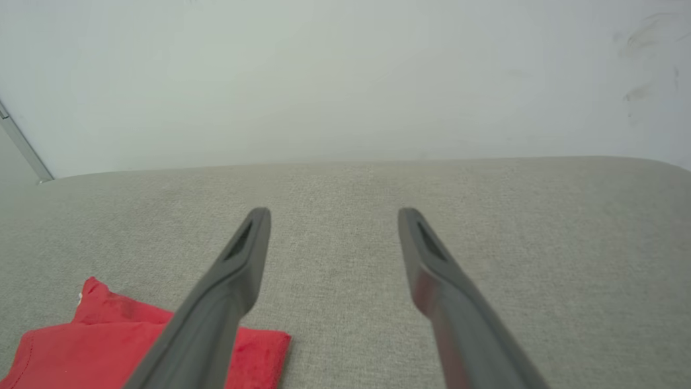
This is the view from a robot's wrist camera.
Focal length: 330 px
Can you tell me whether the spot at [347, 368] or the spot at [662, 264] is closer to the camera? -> Going with the spot at [347, 368].
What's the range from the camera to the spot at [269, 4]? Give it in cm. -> I'd say 55.6 cm.
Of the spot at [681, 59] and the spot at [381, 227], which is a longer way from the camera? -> The spot at [681, 59] sits farther back.
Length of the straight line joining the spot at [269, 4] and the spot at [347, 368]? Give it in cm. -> The distance is about 57.8 cm.
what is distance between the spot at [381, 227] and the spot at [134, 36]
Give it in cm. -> Estimated: 64.7 cm.
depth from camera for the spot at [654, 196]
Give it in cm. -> 35.0 cm or so.
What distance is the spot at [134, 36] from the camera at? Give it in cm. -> Close to 62.2 cm.
